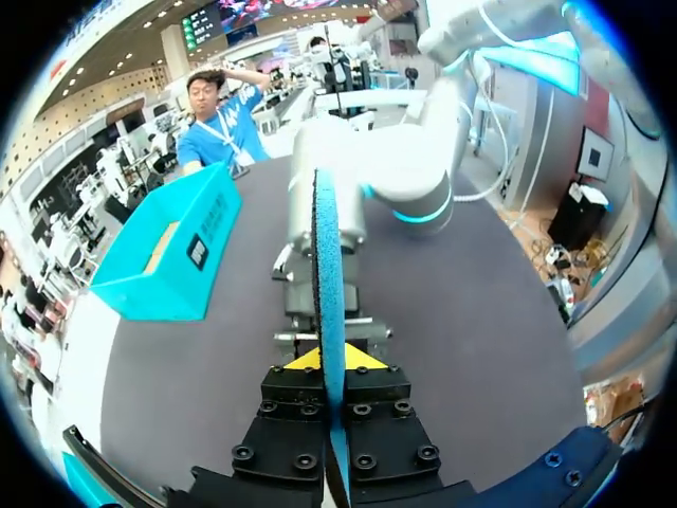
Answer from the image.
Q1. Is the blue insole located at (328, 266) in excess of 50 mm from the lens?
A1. yes

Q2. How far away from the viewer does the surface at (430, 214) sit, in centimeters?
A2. 27.9 cm

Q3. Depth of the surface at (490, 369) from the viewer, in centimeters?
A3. 23.0 cm

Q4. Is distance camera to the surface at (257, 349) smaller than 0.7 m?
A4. yes

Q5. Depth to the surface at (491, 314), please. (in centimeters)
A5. 28.2 cm

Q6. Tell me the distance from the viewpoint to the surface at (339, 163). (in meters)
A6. 0.251 m

